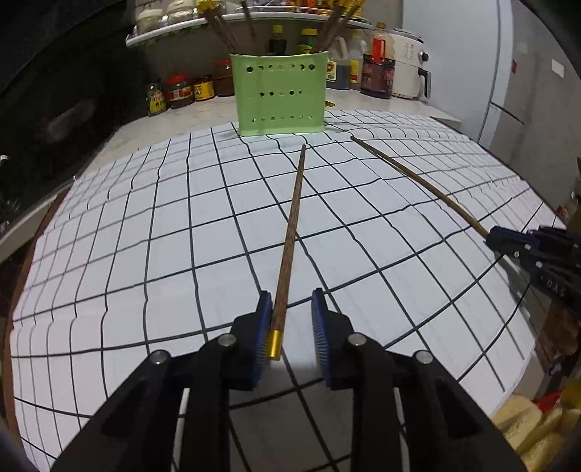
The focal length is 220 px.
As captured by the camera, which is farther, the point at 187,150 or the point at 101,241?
the point at 187,150

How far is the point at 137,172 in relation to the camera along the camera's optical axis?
25.3 centimetres

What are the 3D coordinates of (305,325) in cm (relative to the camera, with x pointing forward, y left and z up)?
(12.2, -0.9, -4.6)

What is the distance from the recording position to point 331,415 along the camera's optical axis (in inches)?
3.44

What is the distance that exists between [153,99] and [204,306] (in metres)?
0.731

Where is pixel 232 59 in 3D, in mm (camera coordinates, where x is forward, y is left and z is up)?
(223, 79, 256)

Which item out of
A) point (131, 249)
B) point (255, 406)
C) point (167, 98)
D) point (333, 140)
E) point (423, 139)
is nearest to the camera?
point (255, 406)

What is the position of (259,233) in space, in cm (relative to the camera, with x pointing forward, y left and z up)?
(17.1, 2.4, 0.9)

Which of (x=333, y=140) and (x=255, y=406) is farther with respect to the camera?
(x=333, y=140)

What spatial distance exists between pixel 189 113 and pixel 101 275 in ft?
1.735

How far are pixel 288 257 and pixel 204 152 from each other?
0.210 metres

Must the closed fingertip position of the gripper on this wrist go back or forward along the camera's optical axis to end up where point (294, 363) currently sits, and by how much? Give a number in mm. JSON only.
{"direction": "back", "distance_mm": 23}

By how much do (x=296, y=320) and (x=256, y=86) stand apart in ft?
0.984

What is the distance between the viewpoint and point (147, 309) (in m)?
0.124

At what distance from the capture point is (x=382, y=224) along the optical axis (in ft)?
0.578

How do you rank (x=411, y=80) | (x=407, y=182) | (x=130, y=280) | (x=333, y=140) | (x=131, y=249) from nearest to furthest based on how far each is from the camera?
(x=130, y=280) < (x=131, y=249) < (x=407, y=182) < (x=333, y=140) < (x=411, y=80)

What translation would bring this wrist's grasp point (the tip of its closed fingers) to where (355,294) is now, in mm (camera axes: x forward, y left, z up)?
(4, -41, 3)

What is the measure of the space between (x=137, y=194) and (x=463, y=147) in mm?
582

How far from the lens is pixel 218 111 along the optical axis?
1.508 feet

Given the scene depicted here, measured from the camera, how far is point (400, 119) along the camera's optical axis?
41.4 centimetres

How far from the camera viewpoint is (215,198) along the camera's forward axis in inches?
7.99

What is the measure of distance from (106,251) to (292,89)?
1.004 ft

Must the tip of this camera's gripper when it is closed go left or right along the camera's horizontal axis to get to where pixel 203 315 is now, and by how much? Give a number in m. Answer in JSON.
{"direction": "left", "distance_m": 0.052}

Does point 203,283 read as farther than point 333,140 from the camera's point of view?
No

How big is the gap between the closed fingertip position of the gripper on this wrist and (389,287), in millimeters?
67

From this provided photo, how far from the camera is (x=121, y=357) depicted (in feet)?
0.323

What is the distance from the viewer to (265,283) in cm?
14.0
